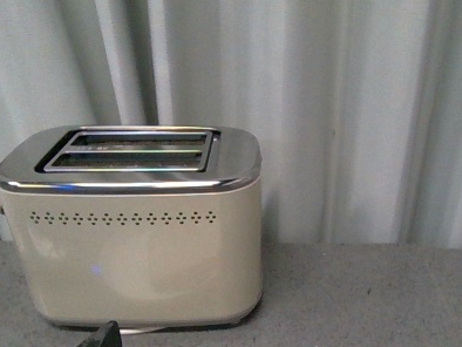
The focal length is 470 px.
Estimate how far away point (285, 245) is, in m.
0.673
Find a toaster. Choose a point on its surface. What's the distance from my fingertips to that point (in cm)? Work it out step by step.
Where the fingertips would meet: at (302, 334), depth ~ 10.0 cm
Toaster: at (136, 220), depth ~ 42.6 cm
Ahead = object depth - fingertip depth = 42.6 - 10.0 = 32.6 cm
Right of the fingertips ~ -12.6 cm
Down from the fingertips ~ -3.1 cm
Distance = sqrt(ahead**2 + right**2 + down**2) = sqrt(32.6**2 + (-12.6)**2 + (-3.1)**2) = 35.1 cm
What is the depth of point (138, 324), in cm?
49.6
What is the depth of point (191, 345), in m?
0.494
